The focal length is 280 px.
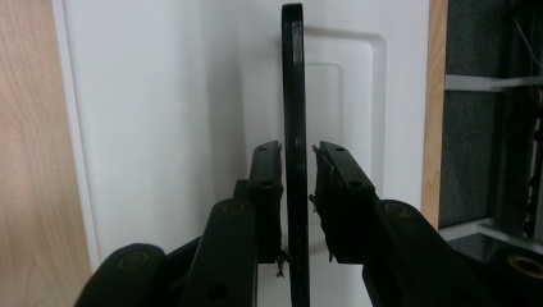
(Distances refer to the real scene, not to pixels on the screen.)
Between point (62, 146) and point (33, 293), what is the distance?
0.118 meters

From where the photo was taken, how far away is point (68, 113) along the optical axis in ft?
0.692

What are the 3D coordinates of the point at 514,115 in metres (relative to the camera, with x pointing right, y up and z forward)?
(1.349, 0.206, 1.532)

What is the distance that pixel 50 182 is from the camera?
0.211 m

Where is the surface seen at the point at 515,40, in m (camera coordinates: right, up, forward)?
(1.289, 0.595, 1.460)

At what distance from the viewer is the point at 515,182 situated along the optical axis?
5.358 ft

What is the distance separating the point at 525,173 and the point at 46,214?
2.244 meters

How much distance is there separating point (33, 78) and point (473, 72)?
168.1cm

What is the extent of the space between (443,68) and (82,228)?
45.3cm

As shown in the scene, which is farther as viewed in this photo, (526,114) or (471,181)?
(526,114)

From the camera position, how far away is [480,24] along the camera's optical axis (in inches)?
52.76

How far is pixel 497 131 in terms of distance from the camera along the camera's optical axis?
59.04 inches

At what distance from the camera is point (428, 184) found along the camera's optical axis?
397mm

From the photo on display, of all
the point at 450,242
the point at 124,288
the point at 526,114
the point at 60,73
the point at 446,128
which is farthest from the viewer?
the point at 526,114

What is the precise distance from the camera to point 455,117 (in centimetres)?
134.4

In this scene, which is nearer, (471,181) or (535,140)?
(471,181)

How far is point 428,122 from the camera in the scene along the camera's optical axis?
1.244 ft

